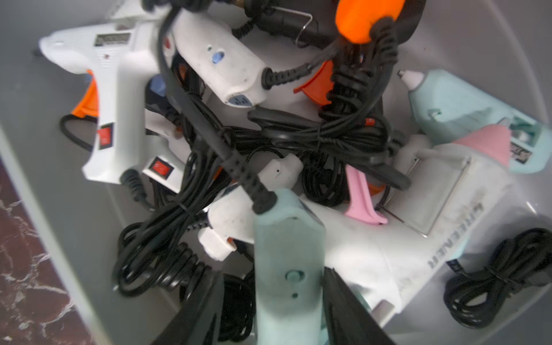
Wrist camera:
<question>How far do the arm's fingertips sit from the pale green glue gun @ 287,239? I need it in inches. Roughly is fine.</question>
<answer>1in</answer>
